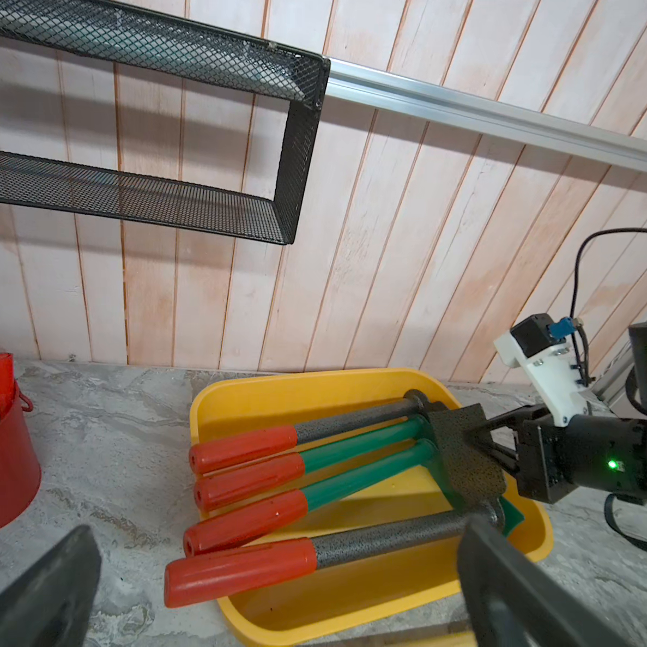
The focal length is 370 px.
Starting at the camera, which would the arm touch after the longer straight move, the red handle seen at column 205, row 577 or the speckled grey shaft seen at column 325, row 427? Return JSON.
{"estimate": "the speckled grey shaft"}

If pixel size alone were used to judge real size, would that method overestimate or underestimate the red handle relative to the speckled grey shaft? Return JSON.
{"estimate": "overestimate"}

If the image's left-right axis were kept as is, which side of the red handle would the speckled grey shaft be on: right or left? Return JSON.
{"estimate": "right"}

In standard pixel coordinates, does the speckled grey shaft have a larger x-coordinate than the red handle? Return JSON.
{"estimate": "yes"}

